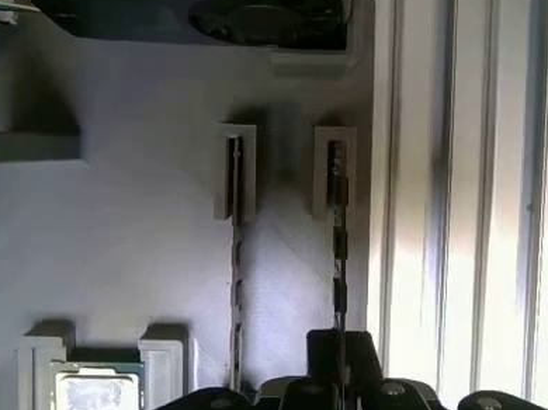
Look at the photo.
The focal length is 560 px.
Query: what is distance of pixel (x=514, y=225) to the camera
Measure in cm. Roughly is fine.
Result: Approx. 23 cm.
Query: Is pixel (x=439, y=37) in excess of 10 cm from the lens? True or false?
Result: True.
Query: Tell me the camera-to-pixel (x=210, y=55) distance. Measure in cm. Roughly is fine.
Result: Approx. 22 cm.
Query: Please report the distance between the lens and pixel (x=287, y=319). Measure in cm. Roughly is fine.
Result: Approx. 23 cm.
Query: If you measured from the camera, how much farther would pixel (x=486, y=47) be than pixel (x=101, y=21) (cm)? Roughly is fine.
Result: Approx. 4 cm.
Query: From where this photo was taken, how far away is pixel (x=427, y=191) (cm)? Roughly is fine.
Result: Approx. 22 cm.
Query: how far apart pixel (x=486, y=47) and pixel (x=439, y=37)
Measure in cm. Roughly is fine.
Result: Approx. 2 cm.
